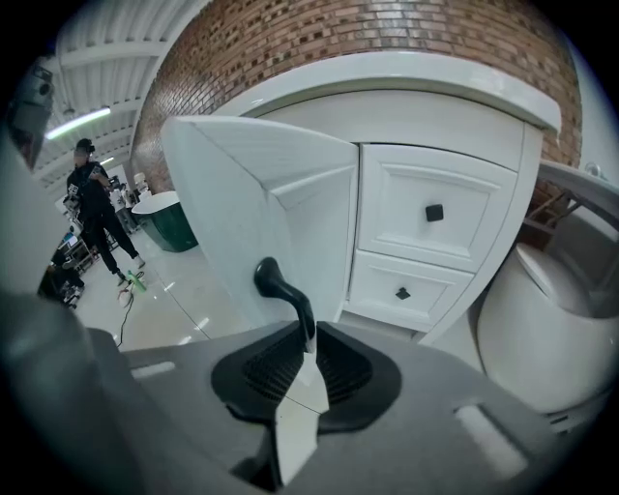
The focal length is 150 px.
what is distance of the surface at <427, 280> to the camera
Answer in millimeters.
About 296 millimeters.
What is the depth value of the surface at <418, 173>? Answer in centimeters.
About 20.1 centimeters.
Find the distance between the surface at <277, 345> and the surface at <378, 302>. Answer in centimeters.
About 41.5 centimeters.
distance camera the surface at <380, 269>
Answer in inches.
About 13.4 inches.
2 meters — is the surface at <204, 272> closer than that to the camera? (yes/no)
Yes.
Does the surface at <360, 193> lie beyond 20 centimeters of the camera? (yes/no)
Yes.
